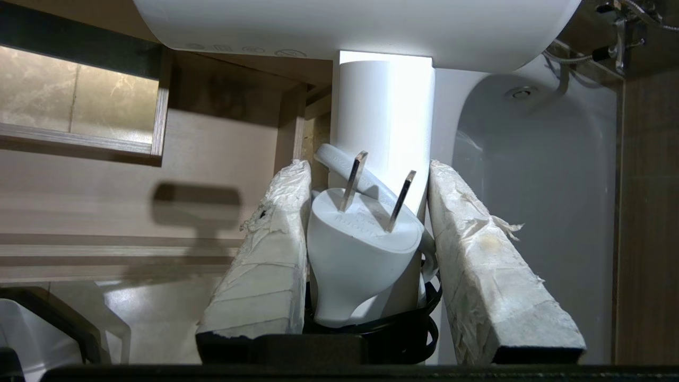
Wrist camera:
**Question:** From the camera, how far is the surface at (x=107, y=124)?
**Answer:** 67.0cm.

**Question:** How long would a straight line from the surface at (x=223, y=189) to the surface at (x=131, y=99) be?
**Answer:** 25.7cm.

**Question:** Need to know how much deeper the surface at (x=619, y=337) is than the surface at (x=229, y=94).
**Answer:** 22.2cm.

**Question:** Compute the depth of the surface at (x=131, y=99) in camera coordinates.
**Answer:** 69.2cm.

